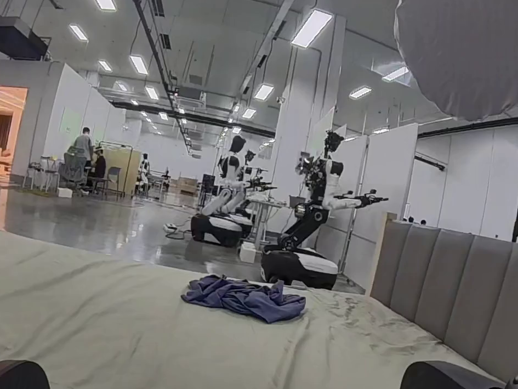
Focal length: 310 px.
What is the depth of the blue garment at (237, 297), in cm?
92.2
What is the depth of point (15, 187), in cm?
572.0
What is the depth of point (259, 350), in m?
0.627
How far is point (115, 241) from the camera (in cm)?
344.9
